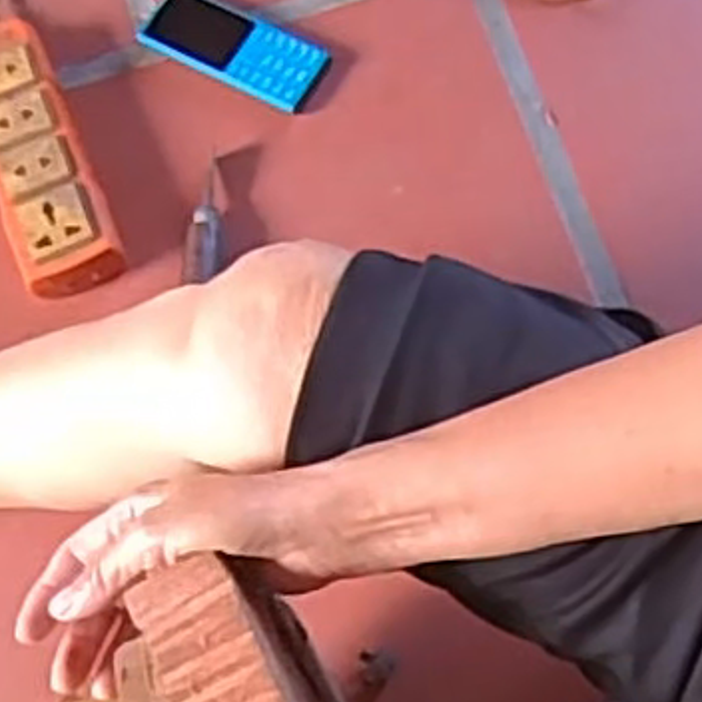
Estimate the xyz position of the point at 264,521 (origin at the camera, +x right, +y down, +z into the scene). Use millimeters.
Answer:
(-35, 71, 538)

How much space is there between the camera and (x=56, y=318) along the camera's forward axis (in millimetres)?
832

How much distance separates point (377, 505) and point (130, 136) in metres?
0.44

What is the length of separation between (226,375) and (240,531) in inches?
3.00

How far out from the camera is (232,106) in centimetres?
86.2

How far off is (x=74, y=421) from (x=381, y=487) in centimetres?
18.0

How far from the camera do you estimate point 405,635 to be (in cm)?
72.7

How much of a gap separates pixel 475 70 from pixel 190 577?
1.469 ft

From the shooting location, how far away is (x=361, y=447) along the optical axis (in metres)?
0.55

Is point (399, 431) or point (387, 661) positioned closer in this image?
point (399, 431)

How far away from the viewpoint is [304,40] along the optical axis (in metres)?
0.86

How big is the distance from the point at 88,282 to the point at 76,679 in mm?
303

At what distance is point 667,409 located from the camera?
0.49 meters

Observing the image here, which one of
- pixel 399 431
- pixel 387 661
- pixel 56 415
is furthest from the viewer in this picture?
pixel 387 661

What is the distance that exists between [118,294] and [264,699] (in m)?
0.37

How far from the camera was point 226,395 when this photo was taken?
57.9 centimetres

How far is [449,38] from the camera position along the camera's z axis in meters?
0.86

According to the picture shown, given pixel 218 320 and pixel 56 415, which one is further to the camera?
pixel 56 415

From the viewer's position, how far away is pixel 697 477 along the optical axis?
489 millimetres

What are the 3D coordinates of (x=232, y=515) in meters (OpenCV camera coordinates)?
(-0.048, 0.068, 0.539)

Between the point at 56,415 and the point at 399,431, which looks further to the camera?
the point at 56,415

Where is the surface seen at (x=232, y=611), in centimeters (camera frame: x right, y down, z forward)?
(-4.8, 10.7, 53.3)

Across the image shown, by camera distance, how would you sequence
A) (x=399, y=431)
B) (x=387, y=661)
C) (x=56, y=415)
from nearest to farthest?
(x=399, y=431), (x=56, y=415), (x=387, y=661)
